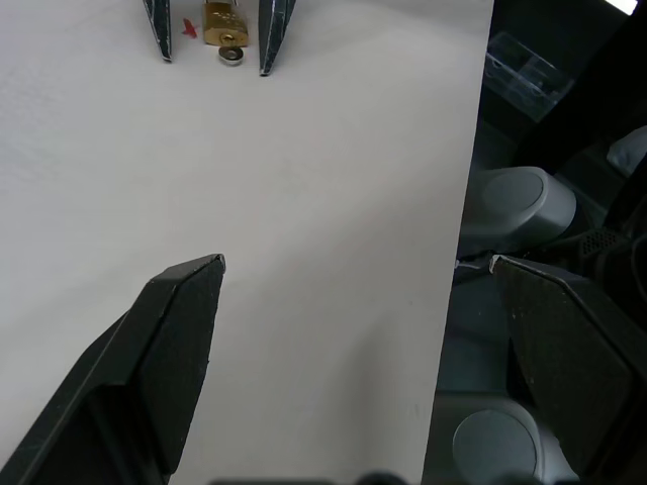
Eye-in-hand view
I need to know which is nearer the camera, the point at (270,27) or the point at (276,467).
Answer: The point at (276,467)
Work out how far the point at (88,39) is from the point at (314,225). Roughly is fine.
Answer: 5 in
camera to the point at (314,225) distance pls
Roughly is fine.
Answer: 6 in
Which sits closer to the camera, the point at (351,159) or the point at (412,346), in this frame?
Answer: The point at (412,346)
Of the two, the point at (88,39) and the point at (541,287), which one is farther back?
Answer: The point at (88,39)
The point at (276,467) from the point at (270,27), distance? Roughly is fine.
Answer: 7 in
